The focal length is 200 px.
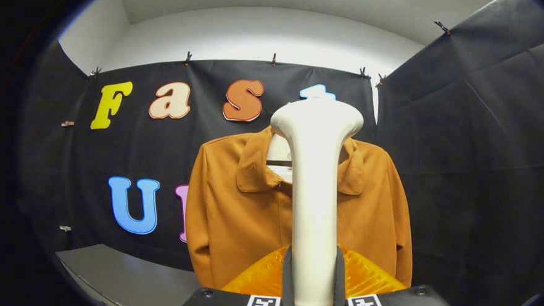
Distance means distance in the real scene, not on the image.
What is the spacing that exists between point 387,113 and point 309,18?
3.423 ft

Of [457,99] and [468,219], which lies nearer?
[468,219]

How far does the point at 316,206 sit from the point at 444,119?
794 mm

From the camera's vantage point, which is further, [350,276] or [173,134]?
[173,134]

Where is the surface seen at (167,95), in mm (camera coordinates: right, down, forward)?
(-561, -337, 915)

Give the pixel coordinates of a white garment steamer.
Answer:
(316, 188)

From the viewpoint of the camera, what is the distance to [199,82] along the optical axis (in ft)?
3.145

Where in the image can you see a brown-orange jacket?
(237,218)

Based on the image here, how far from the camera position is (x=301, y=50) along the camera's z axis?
110.8cm

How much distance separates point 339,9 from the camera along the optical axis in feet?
3.904

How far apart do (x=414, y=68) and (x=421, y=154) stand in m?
0.527

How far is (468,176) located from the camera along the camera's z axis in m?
0.422

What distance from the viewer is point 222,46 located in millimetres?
1041

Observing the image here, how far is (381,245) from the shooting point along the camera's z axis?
1.003 ft

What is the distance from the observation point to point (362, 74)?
1126mm

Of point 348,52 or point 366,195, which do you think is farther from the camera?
point 348,52

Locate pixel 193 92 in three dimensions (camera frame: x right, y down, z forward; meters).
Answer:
(-0.416, -0.346, 0.942)

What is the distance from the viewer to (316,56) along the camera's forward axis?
111.2cm

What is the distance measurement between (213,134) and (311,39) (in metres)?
0.953
